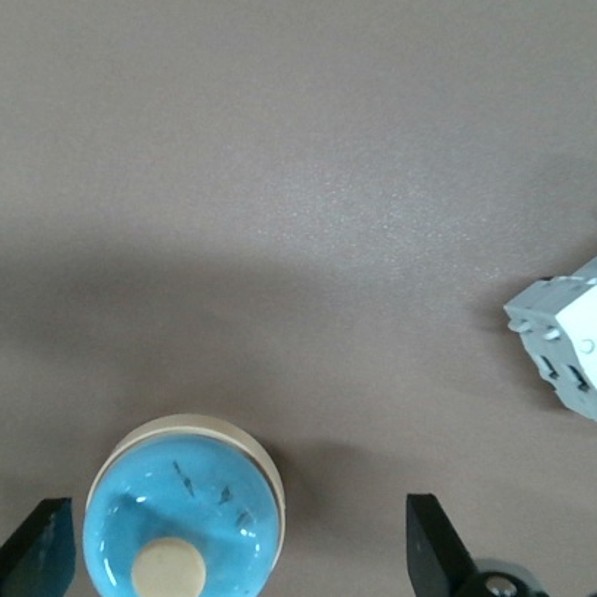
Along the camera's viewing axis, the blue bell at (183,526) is six inches out.
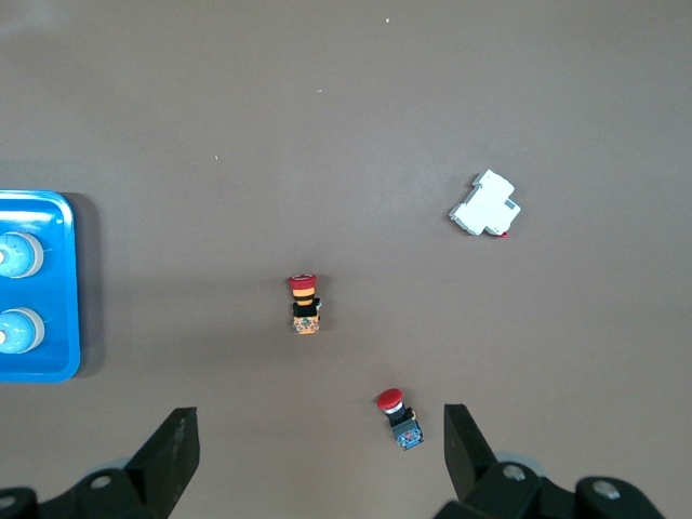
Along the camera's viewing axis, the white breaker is twenty-one inches out.
